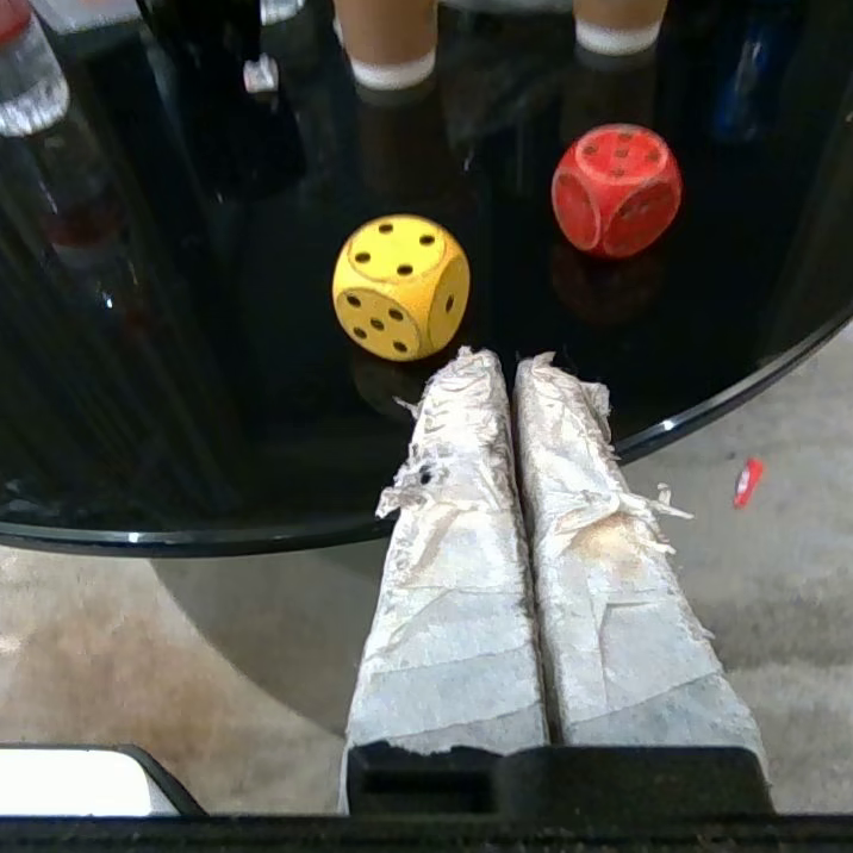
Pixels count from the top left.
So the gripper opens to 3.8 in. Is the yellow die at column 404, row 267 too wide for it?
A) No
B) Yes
A
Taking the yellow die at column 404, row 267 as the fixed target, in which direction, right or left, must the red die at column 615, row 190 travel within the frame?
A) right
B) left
B
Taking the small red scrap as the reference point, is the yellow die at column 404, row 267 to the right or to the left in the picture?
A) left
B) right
A
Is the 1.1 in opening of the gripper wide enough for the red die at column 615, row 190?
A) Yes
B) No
B
